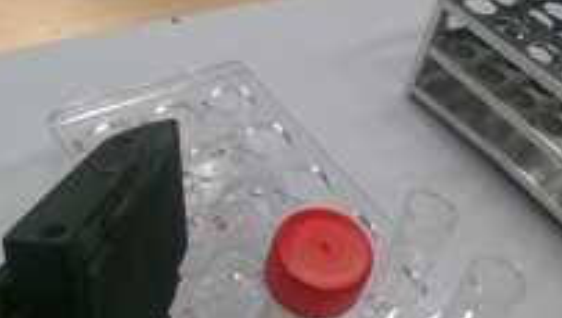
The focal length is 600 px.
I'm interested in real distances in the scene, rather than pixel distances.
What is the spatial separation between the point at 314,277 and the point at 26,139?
224mm

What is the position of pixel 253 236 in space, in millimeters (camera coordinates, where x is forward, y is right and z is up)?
(191, -8, -24)

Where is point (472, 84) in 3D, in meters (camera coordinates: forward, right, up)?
(0.321, 0.105, 0.041)

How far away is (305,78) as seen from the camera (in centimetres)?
36.7

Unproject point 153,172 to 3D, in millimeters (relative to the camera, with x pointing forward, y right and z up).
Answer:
(82, -17, -2)

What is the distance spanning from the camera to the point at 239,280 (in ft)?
0.588

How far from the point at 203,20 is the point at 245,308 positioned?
258 millimetres

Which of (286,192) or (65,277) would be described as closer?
(65,277)

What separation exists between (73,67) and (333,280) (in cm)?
26.6

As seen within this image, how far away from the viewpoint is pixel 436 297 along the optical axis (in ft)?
0.603

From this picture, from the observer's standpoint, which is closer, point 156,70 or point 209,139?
point 209,139

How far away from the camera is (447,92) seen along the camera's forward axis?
35.0cm

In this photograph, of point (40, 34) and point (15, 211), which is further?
point (40, 34)

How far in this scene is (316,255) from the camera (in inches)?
4.67

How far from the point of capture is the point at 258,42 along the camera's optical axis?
38.5 cm

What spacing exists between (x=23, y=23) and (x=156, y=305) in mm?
357

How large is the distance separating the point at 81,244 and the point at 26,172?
23.7 centimetres

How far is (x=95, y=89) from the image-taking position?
12.97 inches

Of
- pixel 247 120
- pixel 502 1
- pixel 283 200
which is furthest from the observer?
pixel 502 1

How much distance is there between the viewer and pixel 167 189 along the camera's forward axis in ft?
0.287

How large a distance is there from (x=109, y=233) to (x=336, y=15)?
0.375m

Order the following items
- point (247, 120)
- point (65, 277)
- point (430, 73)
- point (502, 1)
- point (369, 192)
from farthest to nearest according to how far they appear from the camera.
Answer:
point (430, 73)
point (502, 1)
point (369, 192)
point (247, 120)
point (65, 277)

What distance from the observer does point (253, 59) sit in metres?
0.372
